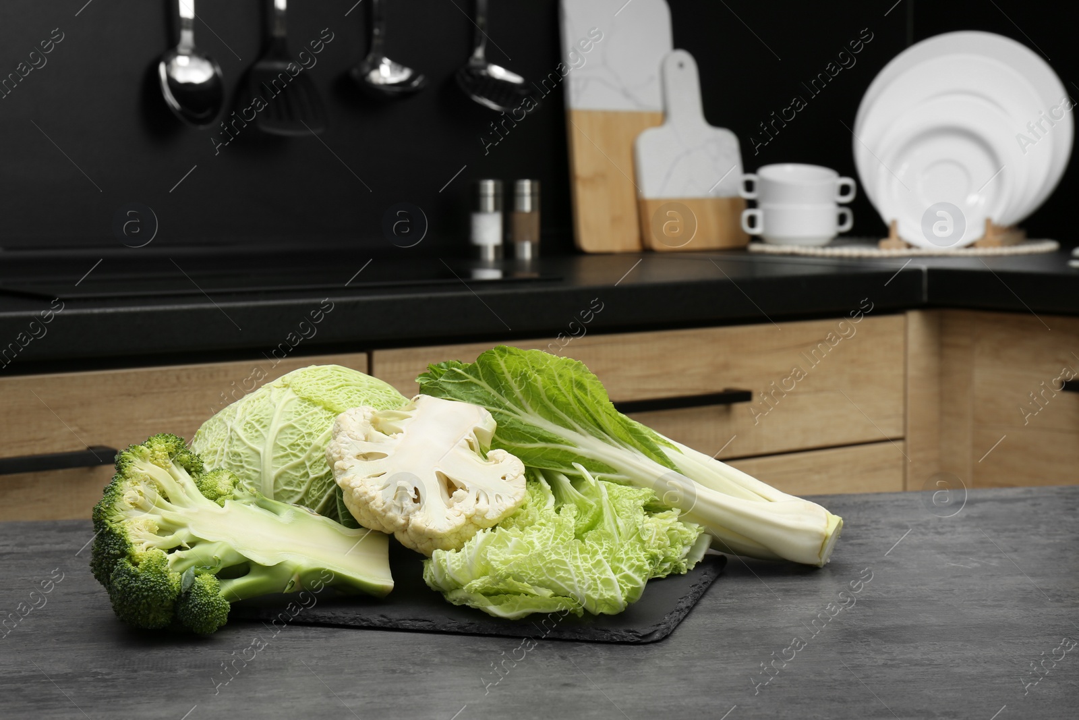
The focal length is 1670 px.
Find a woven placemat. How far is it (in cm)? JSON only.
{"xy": [906, 250], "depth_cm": 197.8}
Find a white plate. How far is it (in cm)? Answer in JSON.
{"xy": [1012, 61], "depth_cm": 203.1}
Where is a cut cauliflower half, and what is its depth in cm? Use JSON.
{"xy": [425, 471], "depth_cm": 108.1}
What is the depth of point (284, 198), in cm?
197.0
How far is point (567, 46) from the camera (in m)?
2.097
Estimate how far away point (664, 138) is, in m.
2.132
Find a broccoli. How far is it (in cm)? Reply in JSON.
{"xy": [214, 542], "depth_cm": 105.8}
